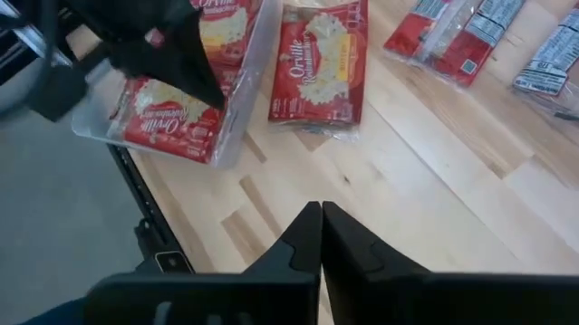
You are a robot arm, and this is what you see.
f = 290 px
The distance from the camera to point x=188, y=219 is 14.2 inches.
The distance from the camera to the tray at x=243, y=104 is 13.8 inches.
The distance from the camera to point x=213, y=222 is 13.9 inches.
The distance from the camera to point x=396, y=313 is 1.8 inches.
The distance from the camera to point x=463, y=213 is 11.4 inches.
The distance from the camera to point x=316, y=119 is 13.3 inches.
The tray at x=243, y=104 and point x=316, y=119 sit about 3.5 inches from each other.
